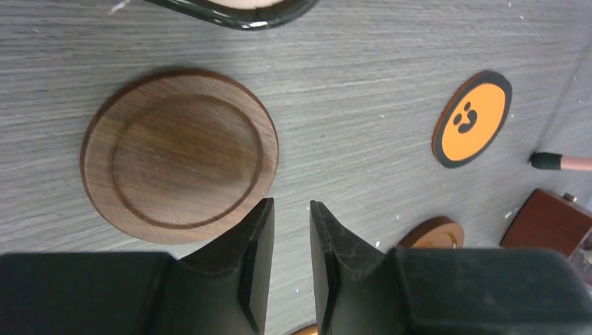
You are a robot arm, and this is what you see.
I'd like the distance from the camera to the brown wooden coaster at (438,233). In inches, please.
11 in
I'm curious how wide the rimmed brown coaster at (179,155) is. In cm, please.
9 cm
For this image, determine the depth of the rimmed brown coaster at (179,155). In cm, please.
14 cm
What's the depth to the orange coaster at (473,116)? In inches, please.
10 in
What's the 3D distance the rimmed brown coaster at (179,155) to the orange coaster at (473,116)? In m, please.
0.23 m
